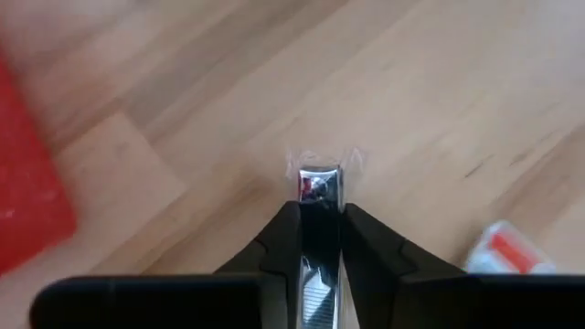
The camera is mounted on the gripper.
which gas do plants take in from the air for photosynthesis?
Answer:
carbon dioxide
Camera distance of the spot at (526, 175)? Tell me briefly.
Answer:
It's roughly 0.131 meters from the lens.
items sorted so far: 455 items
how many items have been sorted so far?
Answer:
455 items
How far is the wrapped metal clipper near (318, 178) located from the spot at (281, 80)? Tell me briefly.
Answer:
My estimate is 0.047 meters.
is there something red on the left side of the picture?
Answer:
yes, there's a blurry red object at the left edge.
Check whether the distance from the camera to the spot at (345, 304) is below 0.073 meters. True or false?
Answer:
false
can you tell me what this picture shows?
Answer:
a black gripper is over a shiny metal item in clear plastic on a wooden surface, with a blurry red object on the left and a small red and white one on the right.
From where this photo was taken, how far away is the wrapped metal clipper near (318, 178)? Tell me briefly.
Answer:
The depth is 0.099 meters.
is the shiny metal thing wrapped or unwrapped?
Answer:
it looks wrapped in clear plastic.
